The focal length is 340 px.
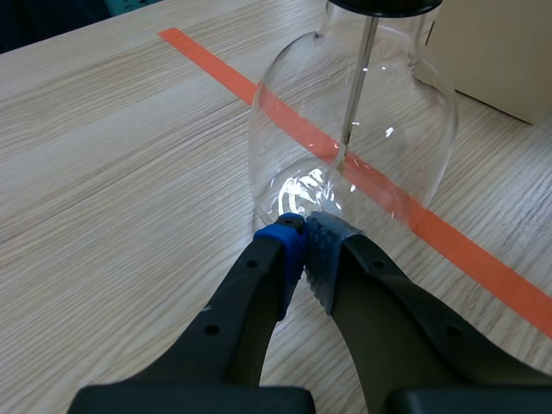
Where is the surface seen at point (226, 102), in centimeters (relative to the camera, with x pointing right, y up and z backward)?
(-3.9, 8.3, -25.2)

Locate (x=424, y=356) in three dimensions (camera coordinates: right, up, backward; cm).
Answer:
(2.8, -2.8, -6.6)

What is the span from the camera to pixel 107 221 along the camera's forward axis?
19.2 centimetres

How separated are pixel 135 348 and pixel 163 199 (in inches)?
3.32

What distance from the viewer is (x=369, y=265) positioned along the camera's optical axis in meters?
0.089

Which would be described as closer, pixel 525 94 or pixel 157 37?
pixel 525 94

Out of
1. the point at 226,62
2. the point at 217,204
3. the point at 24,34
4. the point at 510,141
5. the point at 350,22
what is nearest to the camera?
the point at 350,22

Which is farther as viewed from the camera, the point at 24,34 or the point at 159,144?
the point at 24,34

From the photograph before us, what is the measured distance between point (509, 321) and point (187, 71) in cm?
27.4

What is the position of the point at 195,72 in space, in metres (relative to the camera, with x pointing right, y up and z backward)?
(-0.068, 0.116, -0.275)

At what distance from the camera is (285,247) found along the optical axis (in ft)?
0.342

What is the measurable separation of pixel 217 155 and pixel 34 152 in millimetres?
125

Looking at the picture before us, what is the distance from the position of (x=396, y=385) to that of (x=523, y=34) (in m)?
0.240

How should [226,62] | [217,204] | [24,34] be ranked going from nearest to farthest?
[217,204] → [226,62] → [24,34]

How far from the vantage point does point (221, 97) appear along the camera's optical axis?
255 millimetres

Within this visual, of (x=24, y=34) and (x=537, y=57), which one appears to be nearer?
(x=537, y=57)

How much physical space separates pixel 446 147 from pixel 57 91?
0.287 metres

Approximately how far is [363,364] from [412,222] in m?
0.115

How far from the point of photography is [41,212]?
0.197 meters

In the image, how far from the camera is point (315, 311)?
161mm

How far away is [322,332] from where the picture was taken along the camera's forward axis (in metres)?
0.156

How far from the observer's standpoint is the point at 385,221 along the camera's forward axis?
0.188 m

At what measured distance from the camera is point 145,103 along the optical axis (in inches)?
9.96
